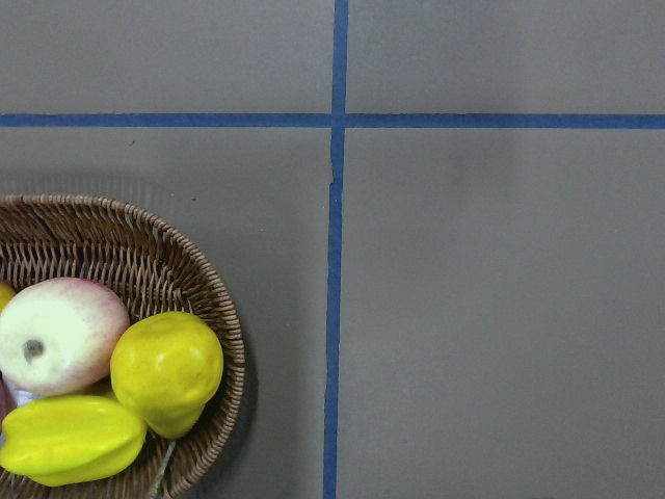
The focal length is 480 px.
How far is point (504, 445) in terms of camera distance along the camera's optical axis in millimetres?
362

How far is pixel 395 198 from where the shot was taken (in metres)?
0.359

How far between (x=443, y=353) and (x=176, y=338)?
19.2 centimetres

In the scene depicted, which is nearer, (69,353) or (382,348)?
(69,353)

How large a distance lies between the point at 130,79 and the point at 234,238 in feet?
0.480

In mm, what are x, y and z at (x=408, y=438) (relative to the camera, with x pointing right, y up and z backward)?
(57, -145, -367)

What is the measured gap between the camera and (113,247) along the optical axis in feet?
1.197

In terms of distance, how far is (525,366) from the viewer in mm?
358

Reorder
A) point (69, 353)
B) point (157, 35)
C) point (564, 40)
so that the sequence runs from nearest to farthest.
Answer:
point (69, 353)
point (564, 40)
point (157, 35)

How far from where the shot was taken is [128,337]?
31.0 cm

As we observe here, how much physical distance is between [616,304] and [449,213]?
0.454ft

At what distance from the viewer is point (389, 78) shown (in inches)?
13.93

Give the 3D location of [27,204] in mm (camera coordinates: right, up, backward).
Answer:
(-213, 30, -333)

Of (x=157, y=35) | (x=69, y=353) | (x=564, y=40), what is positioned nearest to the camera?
(x=69, y=353)

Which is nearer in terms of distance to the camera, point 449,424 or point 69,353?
point 69,353

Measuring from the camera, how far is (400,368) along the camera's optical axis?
1.197ft

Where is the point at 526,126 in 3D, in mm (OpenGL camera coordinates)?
(140, 88, -348)

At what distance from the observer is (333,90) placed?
0.358 metres

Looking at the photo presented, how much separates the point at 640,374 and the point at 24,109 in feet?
1.678

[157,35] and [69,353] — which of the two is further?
[157,35]

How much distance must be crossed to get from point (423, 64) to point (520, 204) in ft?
0.407

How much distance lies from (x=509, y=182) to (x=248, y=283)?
0.209 metres

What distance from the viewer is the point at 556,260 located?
352 mm
